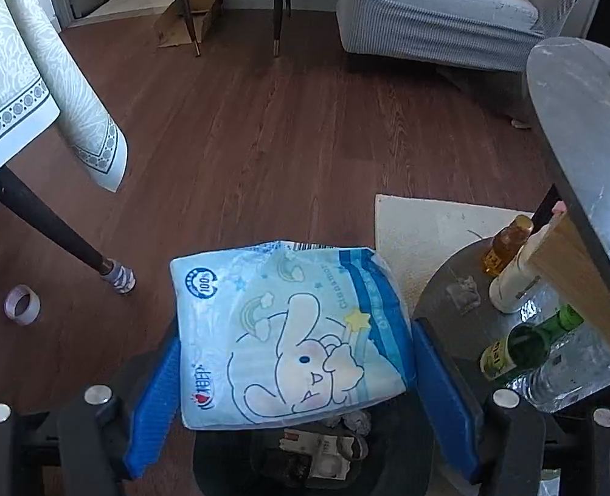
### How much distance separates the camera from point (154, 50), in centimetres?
123.7 cm

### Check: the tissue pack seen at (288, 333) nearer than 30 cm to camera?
yes

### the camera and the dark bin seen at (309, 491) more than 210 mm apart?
yes

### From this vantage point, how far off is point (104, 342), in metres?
0.627 m

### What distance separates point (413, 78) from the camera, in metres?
1.111 m

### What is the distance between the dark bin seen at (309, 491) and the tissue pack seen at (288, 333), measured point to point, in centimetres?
51.7 cm

